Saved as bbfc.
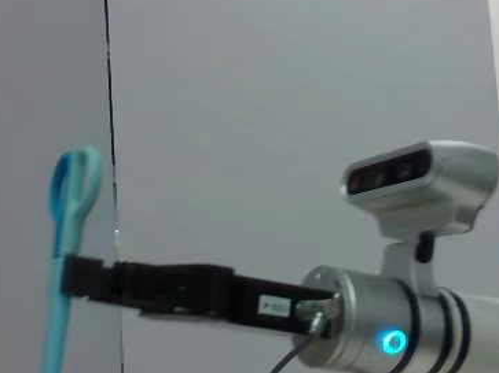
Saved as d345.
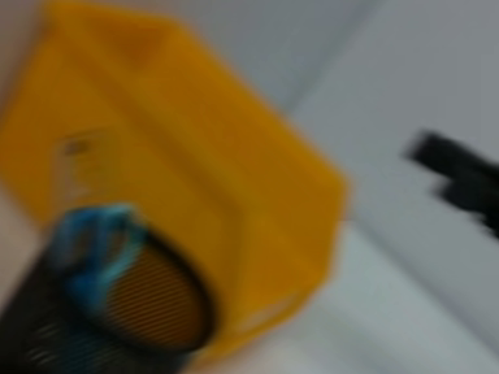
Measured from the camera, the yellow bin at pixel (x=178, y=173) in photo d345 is 434 mm away.
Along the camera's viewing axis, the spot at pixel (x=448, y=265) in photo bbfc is 811 mm out.
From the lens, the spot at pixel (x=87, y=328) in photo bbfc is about 841 mm away.
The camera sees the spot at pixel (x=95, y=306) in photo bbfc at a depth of 861 mm.
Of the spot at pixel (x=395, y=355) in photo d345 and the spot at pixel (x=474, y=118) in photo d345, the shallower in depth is the spot at pixel (x=395, y=355) in photo d345.
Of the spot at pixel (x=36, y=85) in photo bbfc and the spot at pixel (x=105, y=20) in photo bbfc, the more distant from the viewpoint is the spot at pixel (x=105, y=20) in photo bbfc.
